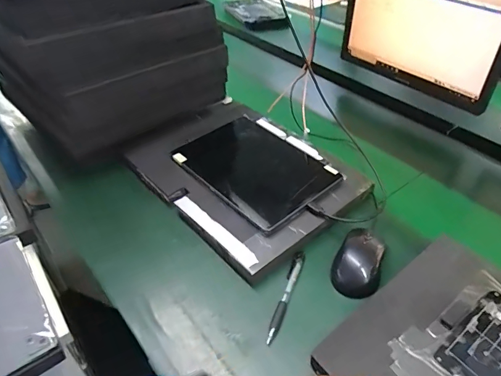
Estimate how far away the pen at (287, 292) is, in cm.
49.4
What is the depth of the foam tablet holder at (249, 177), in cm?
65.5
